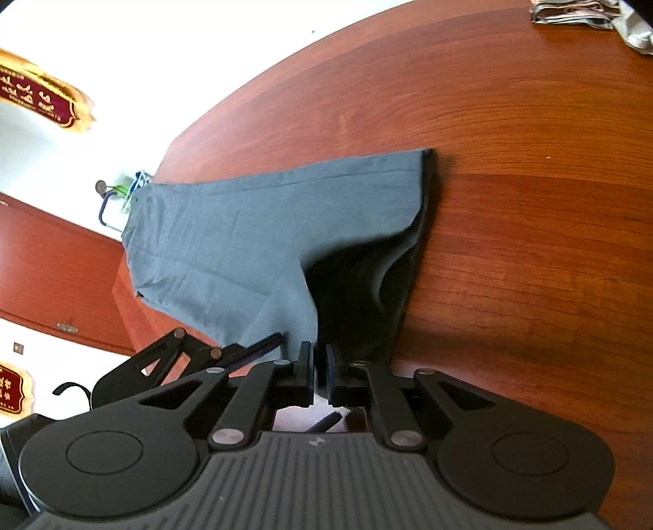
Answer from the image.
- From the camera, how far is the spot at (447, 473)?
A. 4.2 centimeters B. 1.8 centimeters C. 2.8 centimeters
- A. 4.2 centimeters
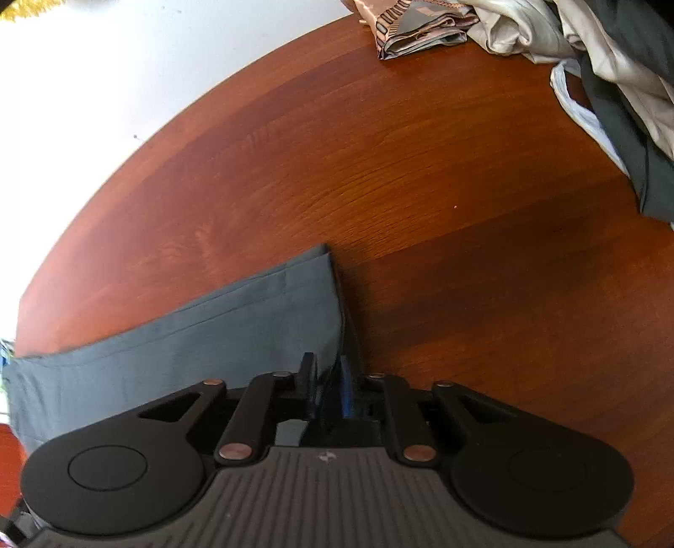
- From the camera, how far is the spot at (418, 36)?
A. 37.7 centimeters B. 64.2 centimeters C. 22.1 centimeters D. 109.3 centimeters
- C. 22.1 centimeters
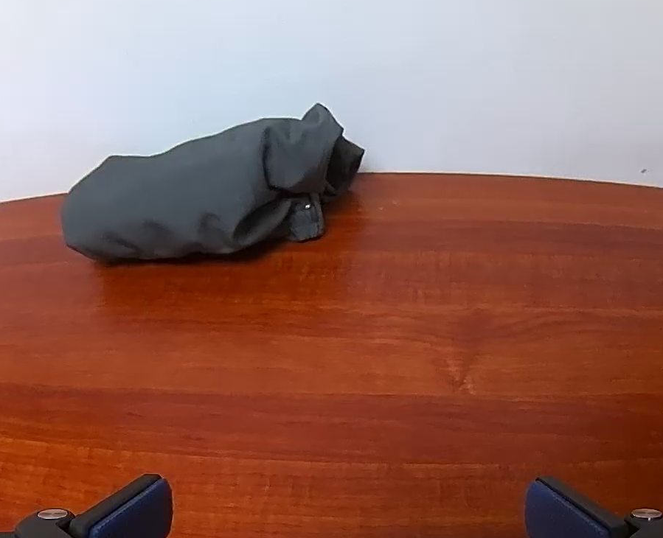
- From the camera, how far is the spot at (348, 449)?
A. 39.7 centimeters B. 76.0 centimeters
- A. 39.7 centimeters
